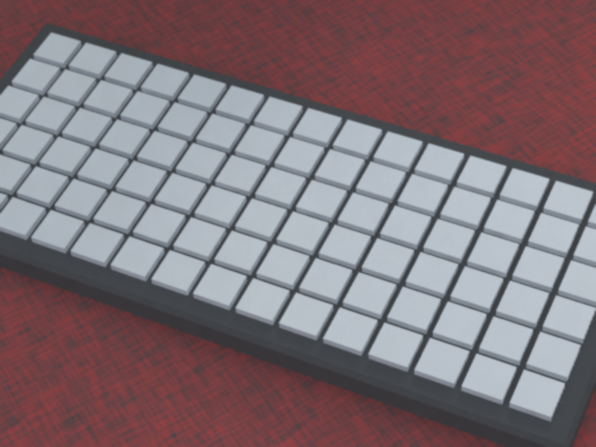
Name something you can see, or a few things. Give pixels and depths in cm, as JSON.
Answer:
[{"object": "keyboard", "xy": [304, 236], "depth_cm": 60.1}]

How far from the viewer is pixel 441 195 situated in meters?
0.611

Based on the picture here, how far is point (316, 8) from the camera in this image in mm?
715

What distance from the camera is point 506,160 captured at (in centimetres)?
62.6

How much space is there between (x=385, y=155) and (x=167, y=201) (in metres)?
0.095

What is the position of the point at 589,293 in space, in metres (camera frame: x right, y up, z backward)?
(0.114, -0.028, -0.574)

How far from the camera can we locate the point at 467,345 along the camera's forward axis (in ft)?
1.849

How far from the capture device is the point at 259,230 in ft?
1.982

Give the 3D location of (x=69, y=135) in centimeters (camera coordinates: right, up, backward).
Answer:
(-10.1, 3.9, -64.6)

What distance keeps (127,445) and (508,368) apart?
14.8cm

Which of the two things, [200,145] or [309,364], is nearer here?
[309,364]

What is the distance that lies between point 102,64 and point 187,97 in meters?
0.046

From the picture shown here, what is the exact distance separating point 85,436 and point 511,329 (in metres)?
0.170

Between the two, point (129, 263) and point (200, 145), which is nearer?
point (129, 263)

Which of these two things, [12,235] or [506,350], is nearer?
[506,350]

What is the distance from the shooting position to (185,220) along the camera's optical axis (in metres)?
0.614

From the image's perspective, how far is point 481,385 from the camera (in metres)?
0.550

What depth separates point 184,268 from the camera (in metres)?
0.593
